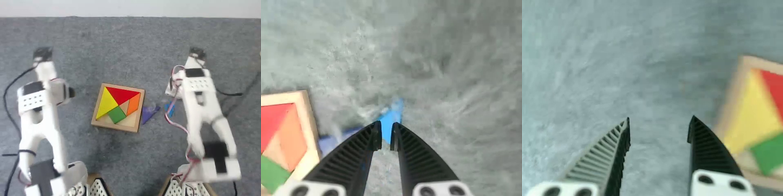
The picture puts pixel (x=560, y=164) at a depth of 18.5 centimetres.
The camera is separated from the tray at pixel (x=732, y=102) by 16.8 centimetres.
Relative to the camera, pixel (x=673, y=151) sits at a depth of 17.9 centimetres.
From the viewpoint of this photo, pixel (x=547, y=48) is 17.0 centimetres away.
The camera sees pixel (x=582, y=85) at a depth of 17.3 centimetres.
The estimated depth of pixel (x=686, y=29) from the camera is 16.2 centimetres.
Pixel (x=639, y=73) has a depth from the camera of 16.9 centimetres.
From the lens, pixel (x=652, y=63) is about 16.8 centimetres away.
